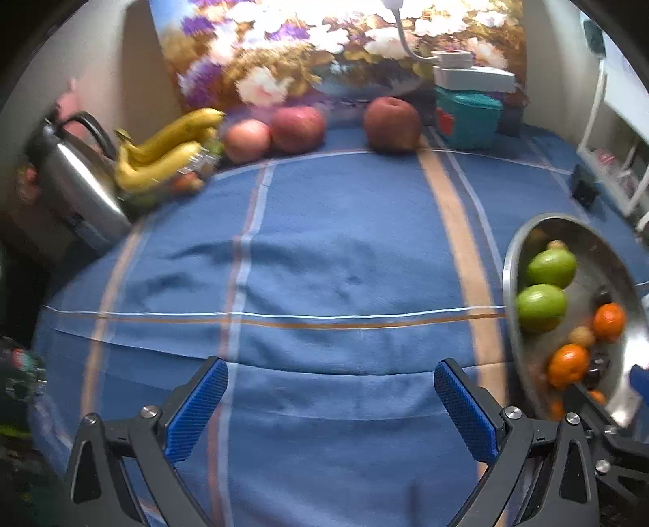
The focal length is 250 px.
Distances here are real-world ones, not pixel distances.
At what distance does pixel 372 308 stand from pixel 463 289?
0.262ft

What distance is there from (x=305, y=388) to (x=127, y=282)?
0.28 m

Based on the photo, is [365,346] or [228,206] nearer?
[365,346]

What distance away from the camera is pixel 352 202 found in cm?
24.9

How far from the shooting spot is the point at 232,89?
28.3 centimetres

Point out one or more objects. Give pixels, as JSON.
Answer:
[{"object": "flowered painting", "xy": [324, 53]}, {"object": "silver metal kettle", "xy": [77, 182]}]

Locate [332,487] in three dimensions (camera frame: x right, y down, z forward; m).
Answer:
(0.002, 0.143, 0.134)

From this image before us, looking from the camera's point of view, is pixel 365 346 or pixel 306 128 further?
pixel 306 128

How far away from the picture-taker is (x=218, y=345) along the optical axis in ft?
0.65

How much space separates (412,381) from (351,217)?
0.528 feet

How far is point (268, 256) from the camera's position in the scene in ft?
0.76

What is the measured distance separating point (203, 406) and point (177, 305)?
18.2 cm

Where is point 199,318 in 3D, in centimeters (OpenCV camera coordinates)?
(-12.4, 3.1, 21.5)

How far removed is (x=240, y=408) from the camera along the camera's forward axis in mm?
171

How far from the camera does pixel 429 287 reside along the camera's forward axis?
7.60 inches

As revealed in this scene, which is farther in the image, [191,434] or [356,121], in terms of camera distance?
[356,121]

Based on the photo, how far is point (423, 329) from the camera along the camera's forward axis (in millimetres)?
180

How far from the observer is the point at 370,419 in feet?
0.51
